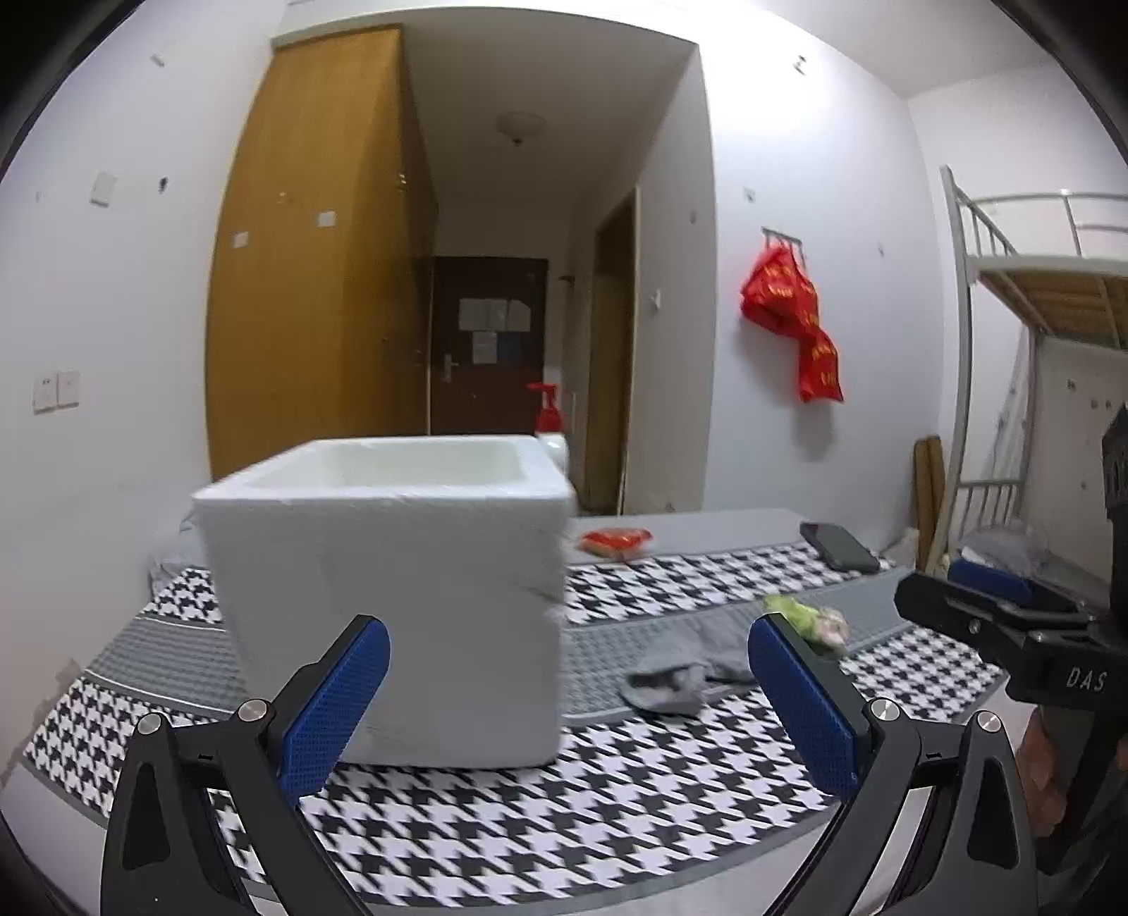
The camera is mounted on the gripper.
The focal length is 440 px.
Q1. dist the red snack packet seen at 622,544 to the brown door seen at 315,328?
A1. Roughly 1312 millimeters

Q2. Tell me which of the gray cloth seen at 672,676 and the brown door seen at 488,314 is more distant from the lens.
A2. The brown door

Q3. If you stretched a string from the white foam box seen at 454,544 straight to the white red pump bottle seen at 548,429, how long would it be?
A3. Roughly 304 millimeters

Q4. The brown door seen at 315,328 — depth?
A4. Roughly 1217 millimeters

